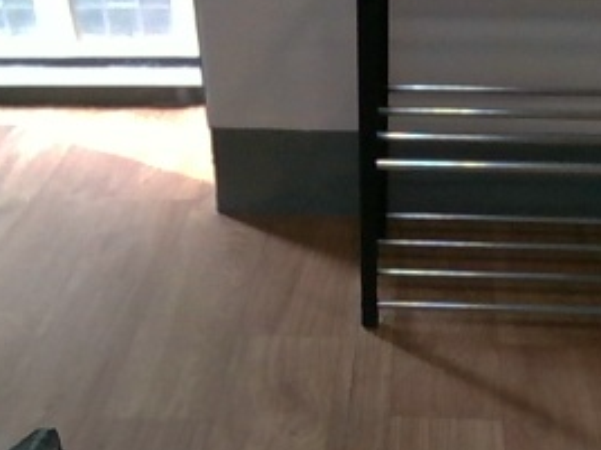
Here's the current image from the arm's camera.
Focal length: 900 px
Operator: How far does the spot at pixel (225,305) lie from the point of view of this shot?
a) 279 millimeters b) 983 millimeters c) 1844 millimeters d) 524 millimeters
Robot: b) 983 millimeters
Operator: The spot at pixel (61,296) to the spot at pixel (599,294), how far?
a) 96 millimeters b) 599 millimeters c) 326 millimeters d) 177 millimeters
Robot: b) 599 millimeters
Operator: How distant is the spot at pixel (12,220) from the spot at pixel (265,276)?
a) 220 millimeters b) 79 millimeters c) 132 millimeters d) 367 millimeters
Robot: d) 367 millimeters
Operator: Find the distance between the spot at pixel (117,330) and the camera.
a) 604 millimeters b) 382 millimeters c) 955 millimeters d) 1509 millimeters
Robot: c) 955 millimeters
Operator: I want to know how far the spot at pixel (265,276) is from the camera.
a) 548 millimeters b) 1034 millimeters c) 291 millimeters d) 154 millimeters
Robot: b) 1034 millimeters
Operator: What depth would a depth sensor at the camera report for the spot at pixel (12,220)?
a) 593 millimeters b) 1179 millimeters c) 1663 millimeters d) 836 millimeters
Robot: b) 1179 millimeters
Operator: What's the distance to the spot at pixel (61,296) from the camera position?
a) 649 millimeters b) 1017 millimeters
Robot: b) 1017 millimeters
Operator: I need to know which of the spot at pixel (59,242) and the spot at pixel (599,294) is farther from the camera.
a) the spot at pixel (599,294) b) the spot at pixel (59,242)
Robot: b) the spot at pixel (59,242)
